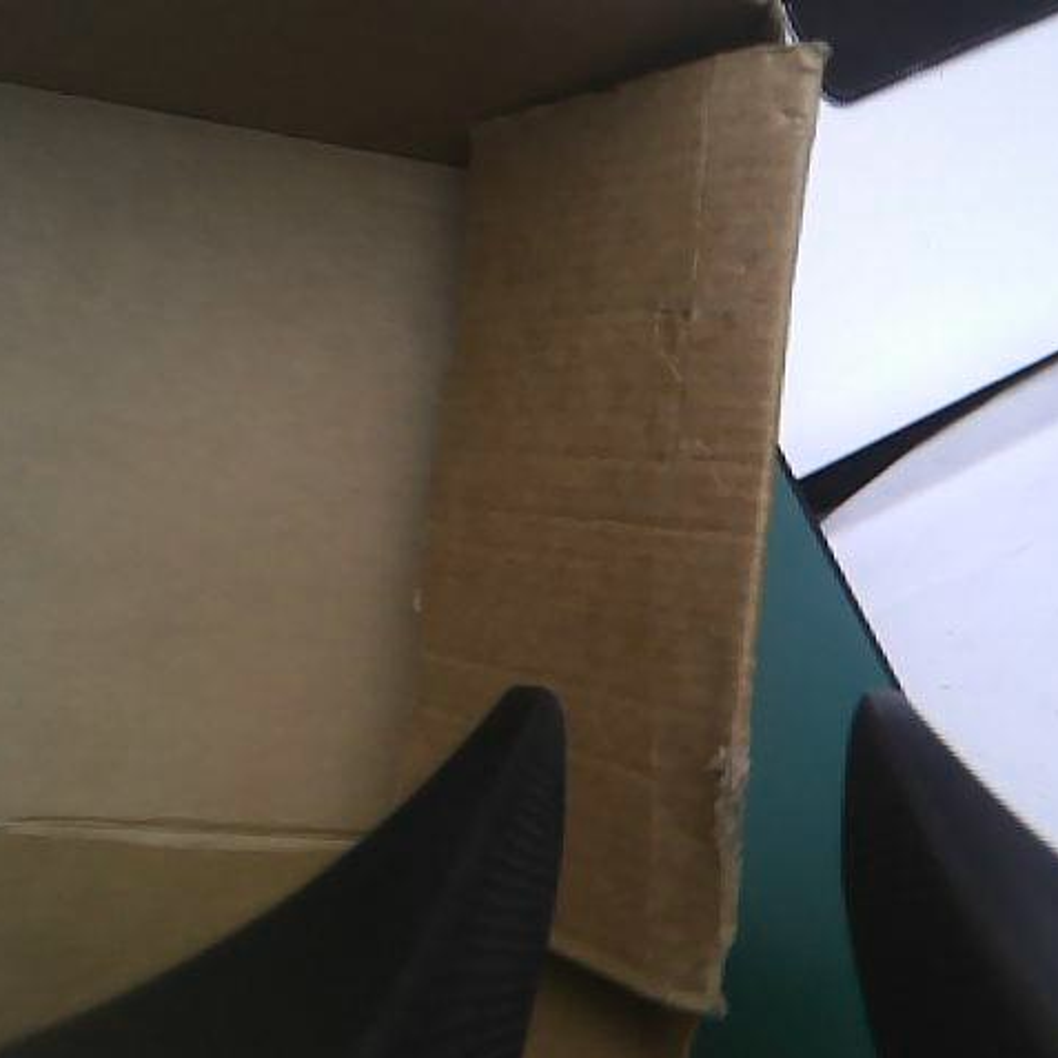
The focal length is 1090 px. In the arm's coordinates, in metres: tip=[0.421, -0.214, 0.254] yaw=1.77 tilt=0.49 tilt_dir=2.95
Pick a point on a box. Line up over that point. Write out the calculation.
Box: at (389, 304)
Spot straight below the gripper: (563, 656)
Error right in the picture ≈ -0.049 m
Error up in the picture ≈ 0.090 m
Picture right, in the arm's axes = (cos(yaw), sin(yaw)) = (cos(1.77), sin(1.77)) = (-0.198, 0.980)
Picture up, in the arm's axes = (-sin(yaw), cos(yaw)) = (-0.980, -0.198)
Move = error right * picture right + error up * picture up = -0.049 * (-0.198, 0.980) + 0.090 * (-0.980, -0.198) = (-0.078, -0.066) m
Target = tip + move = (0.421, -0.214) + (-0.078, -0.066) = (0.343, -0.280) m
Length of the move = sqrt((-0.078)^2 + (-0.066)^2) = 0.102 m
Lined up to begin with (within 0.02 m)? 0.102 >= 0.02, so no
